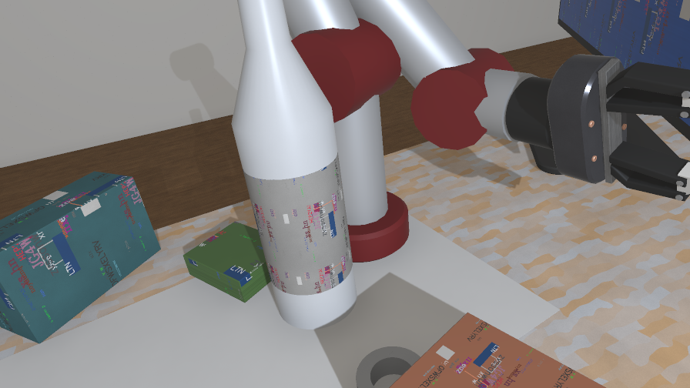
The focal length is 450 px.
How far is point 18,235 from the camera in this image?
40.0cm

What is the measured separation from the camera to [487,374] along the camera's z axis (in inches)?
10.13

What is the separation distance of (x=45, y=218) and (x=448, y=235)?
0.406 m

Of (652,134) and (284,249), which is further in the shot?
(652,134)

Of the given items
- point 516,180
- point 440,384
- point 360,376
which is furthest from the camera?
point 516,180

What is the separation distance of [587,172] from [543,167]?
9.49 inches

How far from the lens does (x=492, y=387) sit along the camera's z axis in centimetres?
25.0

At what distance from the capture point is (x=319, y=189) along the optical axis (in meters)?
0.333

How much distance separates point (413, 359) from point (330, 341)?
0.079 m

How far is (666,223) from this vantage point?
0.466 meters

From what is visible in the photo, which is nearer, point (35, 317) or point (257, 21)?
point (257, 21)

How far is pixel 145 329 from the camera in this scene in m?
0.418

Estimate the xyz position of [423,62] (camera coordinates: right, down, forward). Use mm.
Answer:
(73, -123, 416)

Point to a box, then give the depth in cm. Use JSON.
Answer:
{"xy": [231, 262], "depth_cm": 44.9}

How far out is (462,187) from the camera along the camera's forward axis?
0.581 meters

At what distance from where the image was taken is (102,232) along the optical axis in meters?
0.461

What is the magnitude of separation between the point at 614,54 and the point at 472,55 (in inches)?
8.89

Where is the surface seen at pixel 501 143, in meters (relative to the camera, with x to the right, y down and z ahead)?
(0.241, -0.077, 0.683)
